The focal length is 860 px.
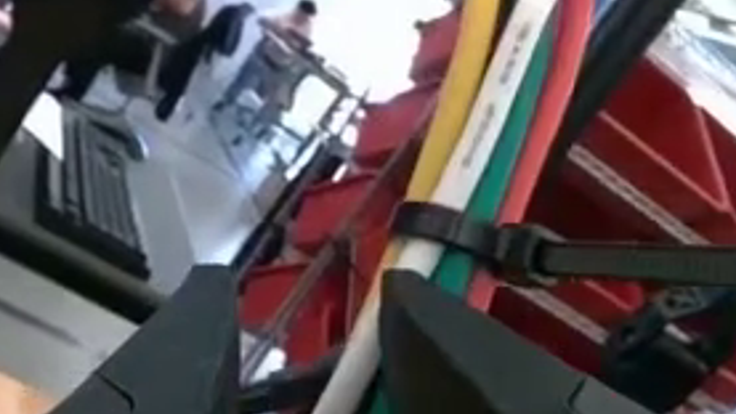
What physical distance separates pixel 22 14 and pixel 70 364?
217.4 cm

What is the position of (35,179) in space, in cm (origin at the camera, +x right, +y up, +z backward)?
(-40.9, 3.3, -101.5)

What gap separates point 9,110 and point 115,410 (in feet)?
1.75

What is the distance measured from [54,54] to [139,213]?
0.62 meters

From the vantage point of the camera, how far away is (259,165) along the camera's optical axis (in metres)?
4.64

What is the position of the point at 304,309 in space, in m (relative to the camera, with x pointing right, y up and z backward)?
(-0.184, -0.282, -2.409)

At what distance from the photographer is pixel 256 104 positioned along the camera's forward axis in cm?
462.7

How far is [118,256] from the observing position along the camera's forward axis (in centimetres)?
98.2

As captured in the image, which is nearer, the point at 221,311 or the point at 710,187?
the point at 221,311

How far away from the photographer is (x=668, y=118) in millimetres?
2034

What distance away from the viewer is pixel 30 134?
43.39 inches

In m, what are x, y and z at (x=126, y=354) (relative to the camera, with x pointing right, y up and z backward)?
(-0.022, -0.013, -0.077)

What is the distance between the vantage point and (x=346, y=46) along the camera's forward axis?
4.60m

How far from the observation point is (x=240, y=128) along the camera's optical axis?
463.6 centimetres

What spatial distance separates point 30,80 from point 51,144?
583 mm

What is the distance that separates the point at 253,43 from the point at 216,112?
0.43 m

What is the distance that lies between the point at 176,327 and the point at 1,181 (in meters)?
0.97

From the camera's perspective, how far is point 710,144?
80.23 inches

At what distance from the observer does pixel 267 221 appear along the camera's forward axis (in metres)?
3.10

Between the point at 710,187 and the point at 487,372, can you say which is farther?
the point at 710,187
